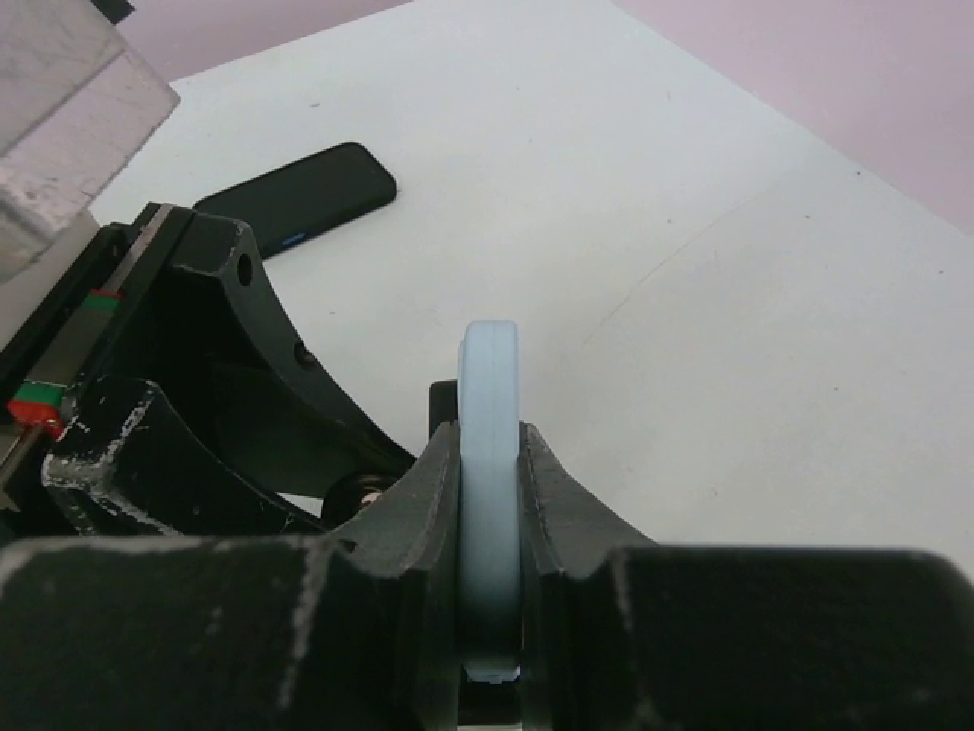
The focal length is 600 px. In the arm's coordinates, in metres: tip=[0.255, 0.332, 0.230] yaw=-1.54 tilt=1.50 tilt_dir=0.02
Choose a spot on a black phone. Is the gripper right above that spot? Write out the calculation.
Black phone: at (315, 194)
Going straight down, the gripper lands at: (488, 437)
Offset right in the picture ≈ -0.133 m
Offset up in the picture ≈ 0.322 m
Picture right, in the arm's axes = (cos(yaw), sin(yaw)) = (cos(-1.54), sin(-1.54)) = (0.031, -1.000)
Picture up, in the arm's axes = (-sin(yaw), cos(yaw)) = (1.000, 0.031)
Move = offset right × picture right + offset up × picture up = -0.133 × (0.031, -1.000) + 0.322 × (1.000, 0.031) = (0.318, 0.143) m
Target = tip + move = (0.255, 0.332) + (0.318, 0.143) = (0.573, 0.475) m
Distance to move = √(0.318² + 0.143²) = 0.349 m
Lined up (within 0.02 m)? 0.349 ≥ 0.02, so no
